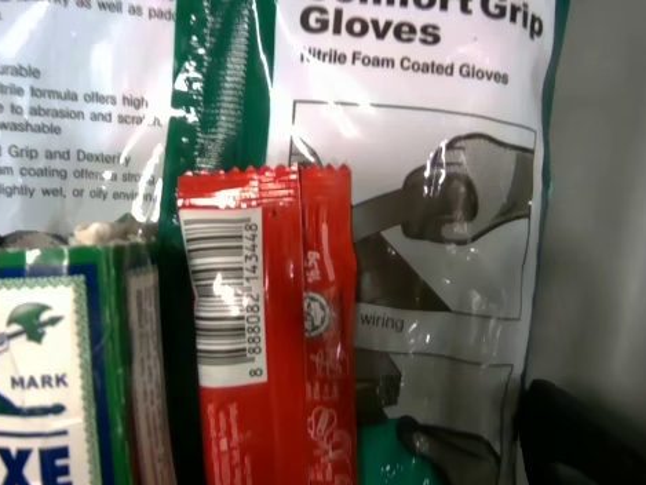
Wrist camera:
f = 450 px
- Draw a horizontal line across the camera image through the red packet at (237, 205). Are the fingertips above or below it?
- Below.
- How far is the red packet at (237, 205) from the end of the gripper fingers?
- 4.6 cm.
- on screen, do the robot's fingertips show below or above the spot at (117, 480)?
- Above.
